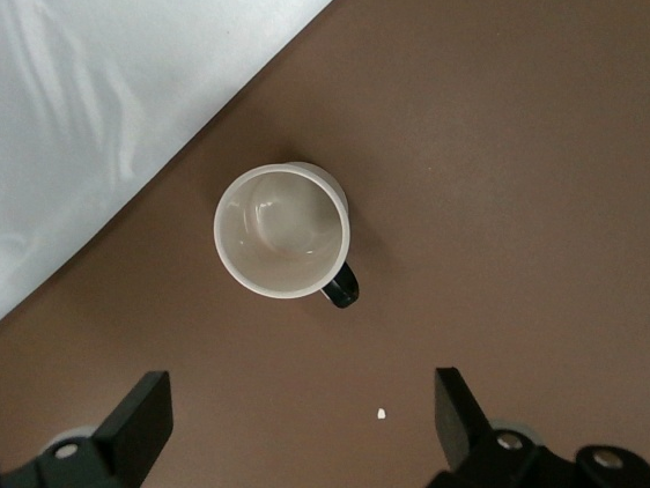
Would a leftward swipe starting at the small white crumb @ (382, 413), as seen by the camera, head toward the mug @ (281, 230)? yes
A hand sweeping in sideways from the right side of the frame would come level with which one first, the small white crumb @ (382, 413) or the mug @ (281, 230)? the small white crumb
